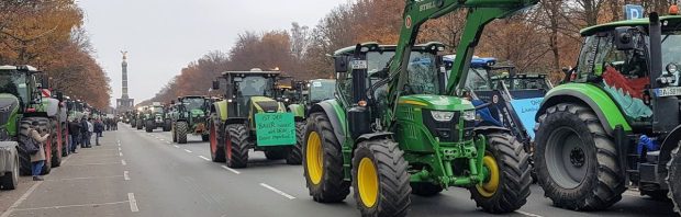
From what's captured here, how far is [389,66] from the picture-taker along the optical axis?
921 centimetres

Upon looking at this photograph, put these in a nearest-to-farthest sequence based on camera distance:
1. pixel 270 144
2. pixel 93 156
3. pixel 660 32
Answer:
1. pixel 660 32
2. pixel 270 144
3. pixel 93 156

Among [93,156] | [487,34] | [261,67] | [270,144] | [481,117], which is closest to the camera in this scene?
[481,117]

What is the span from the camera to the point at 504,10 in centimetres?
738

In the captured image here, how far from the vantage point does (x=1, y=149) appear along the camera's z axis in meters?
12.2

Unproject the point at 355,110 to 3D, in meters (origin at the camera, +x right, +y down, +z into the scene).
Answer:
(0.20, 0.02, 8.79)

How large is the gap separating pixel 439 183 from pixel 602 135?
2132 millimetres

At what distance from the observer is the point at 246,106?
1831cm

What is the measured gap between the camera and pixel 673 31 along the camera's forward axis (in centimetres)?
817

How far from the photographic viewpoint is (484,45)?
31656 millimetres

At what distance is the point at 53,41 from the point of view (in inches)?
1212

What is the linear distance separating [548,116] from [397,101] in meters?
2.28

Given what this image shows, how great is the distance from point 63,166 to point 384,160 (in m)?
14.0

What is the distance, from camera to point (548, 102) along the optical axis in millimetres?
9562

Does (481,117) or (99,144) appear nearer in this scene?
(481,117)

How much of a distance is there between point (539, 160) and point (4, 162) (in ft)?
30.9

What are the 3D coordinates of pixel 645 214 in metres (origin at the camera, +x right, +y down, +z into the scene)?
(3.81, 1.32, 8.23)

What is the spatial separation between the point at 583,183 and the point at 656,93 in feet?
4.89

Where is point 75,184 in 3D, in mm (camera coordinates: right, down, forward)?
(-5437, 1565, 13508)

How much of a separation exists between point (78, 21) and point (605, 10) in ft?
65.2

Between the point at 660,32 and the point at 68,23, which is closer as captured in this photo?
the point at 660,32

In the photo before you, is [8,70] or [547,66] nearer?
[8,70]

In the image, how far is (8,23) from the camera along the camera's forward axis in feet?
63.2
